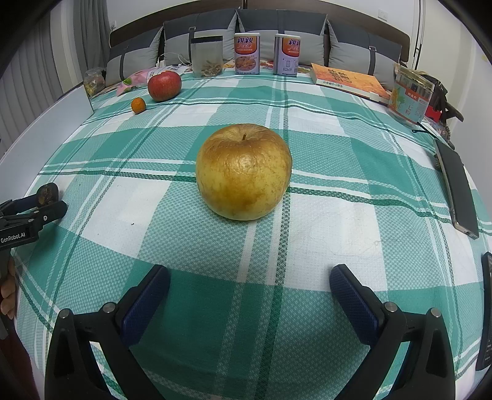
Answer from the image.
To reach the orange book, which is stationary, would the yellow apple move closer to the camera or farther from the camera? Format: JSON

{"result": "farther"}

Quick check: is the yellow apple too wide for fingers that open to 3cm? Format: JSON

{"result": true}

State whether the orange book lies to the right or left of the yellow apple as seen in the image. Format: JSON

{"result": "right"}

Which way in the image, up or down, should the robot move the yellow apple to put it at the orange book? Format: JSON

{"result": "up"}

